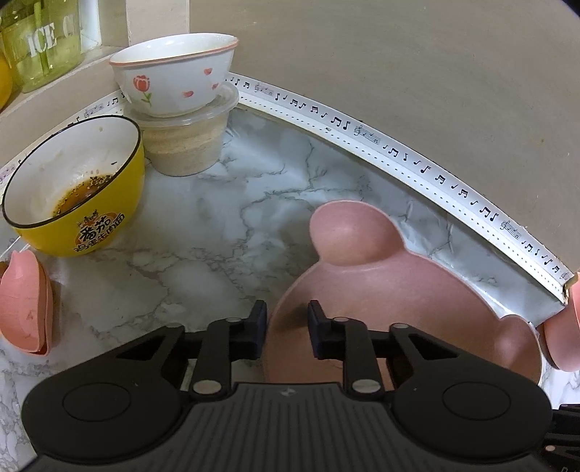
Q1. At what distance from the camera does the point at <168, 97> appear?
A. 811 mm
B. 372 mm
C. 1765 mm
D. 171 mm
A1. D

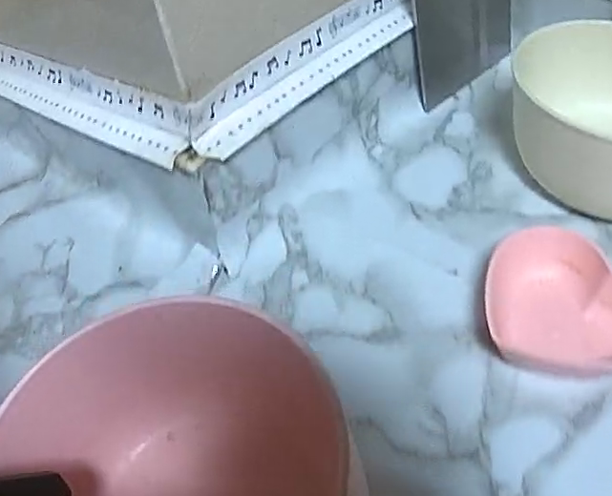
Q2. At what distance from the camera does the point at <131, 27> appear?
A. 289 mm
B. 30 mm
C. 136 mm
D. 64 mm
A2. A

